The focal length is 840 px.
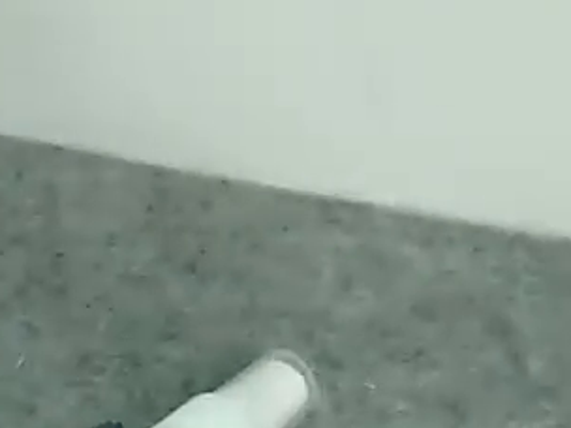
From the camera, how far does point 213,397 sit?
177mm

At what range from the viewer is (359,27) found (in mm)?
214

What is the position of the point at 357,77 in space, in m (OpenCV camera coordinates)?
(0.018, -0.035, 0.224)

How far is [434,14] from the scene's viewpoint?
0.21 metres

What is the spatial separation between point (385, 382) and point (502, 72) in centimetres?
8.2

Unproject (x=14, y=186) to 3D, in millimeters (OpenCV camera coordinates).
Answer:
(-76, -8, 233)

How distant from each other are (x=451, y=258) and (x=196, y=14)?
9.6 centimetres

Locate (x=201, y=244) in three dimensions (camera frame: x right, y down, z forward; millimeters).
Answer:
(-23, 8, 229)

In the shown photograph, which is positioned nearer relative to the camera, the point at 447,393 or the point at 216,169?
the point at 447,393

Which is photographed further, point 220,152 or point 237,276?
point 220,152

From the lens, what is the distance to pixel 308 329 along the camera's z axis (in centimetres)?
21.7

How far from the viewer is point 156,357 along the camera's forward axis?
204 millimetres

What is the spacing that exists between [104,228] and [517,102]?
0.11 m

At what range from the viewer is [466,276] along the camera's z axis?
237 millimetres

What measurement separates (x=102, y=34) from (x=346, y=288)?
9.2 cm

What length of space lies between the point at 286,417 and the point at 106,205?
8.4 cm

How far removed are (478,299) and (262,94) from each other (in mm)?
80

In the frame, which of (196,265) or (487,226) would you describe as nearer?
(196,265)

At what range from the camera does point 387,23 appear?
0.699 ft

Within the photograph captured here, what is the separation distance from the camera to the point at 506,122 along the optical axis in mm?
231

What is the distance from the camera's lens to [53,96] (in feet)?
0.77
